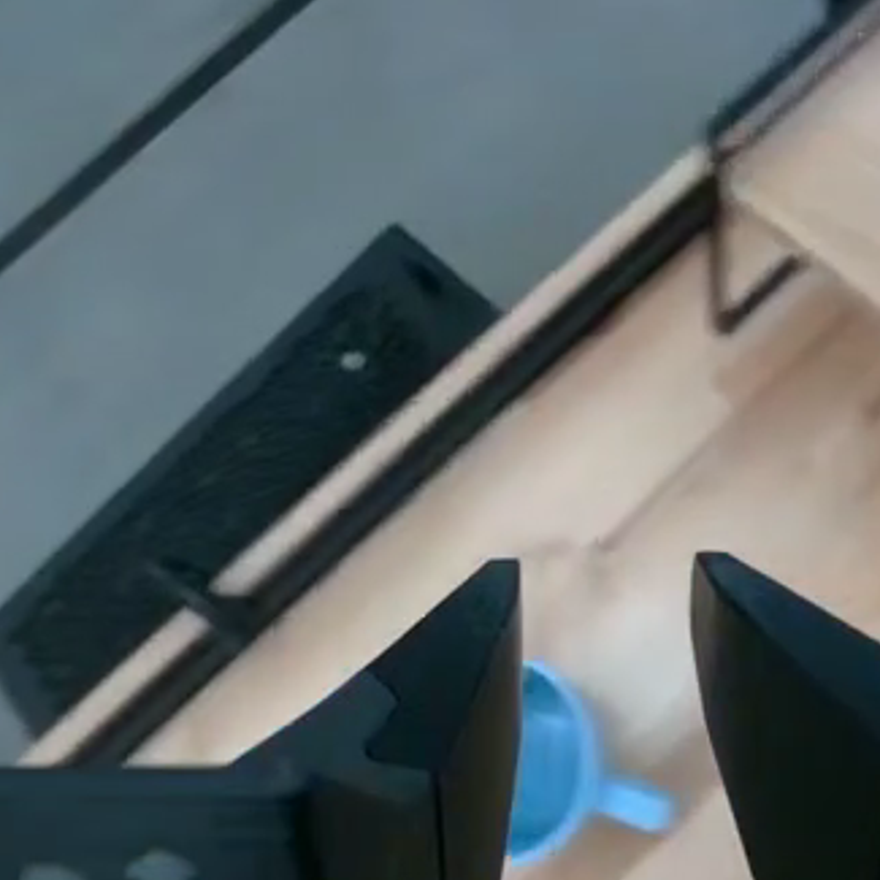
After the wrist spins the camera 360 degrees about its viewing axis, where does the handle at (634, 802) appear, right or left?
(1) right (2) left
(1) right
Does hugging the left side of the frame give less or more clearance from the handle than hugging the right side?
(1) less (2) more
(2) more
